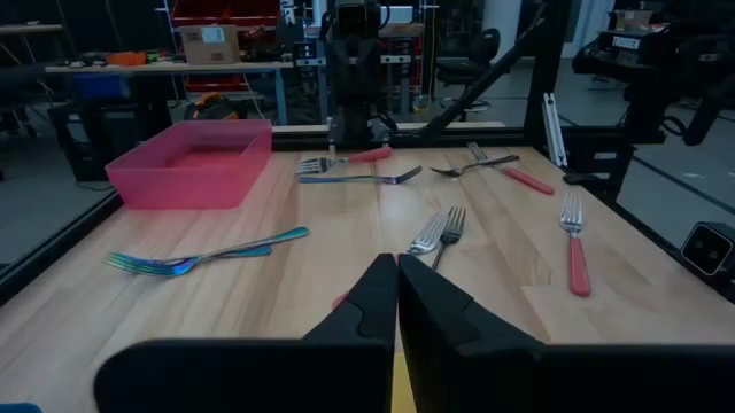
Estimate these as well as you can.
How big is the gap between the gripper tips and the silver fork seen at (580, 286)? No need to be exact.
0.34 metres.

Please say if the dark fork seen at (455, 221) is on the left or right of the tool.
Right.

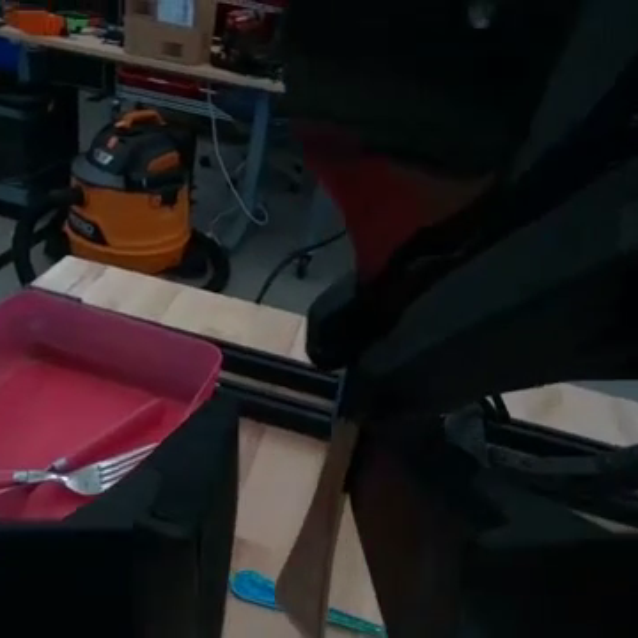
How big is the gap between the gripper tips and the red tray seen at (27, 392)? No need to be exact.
0.41 metres.

